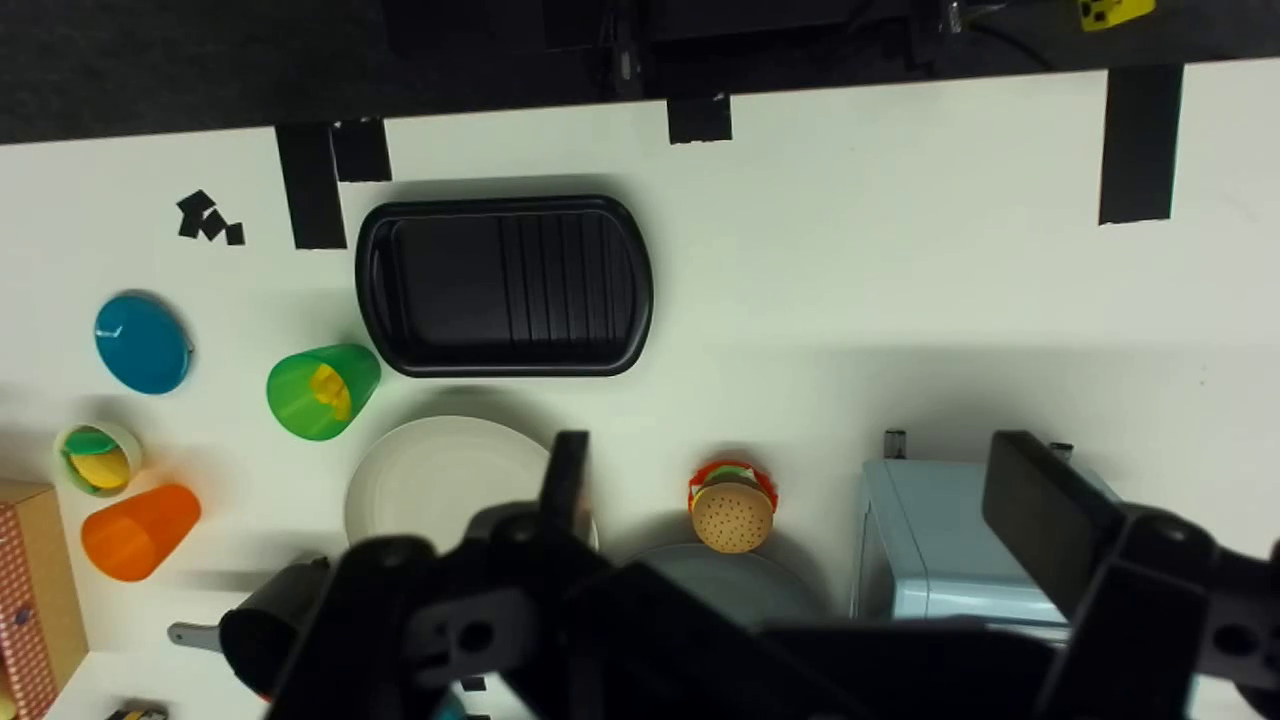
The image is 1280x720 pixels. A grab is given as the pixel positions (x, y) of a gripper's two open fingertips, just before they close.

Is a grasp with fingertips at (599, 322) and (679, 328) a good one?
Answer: Yes

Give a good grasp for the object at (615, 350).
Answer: [[514, 338], [518, 379]]

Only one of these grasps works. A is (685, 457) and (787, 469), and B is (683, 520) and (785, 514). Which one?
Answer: B

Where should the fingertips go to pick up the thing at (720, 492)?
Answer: [[681, 500], [783, 507]]

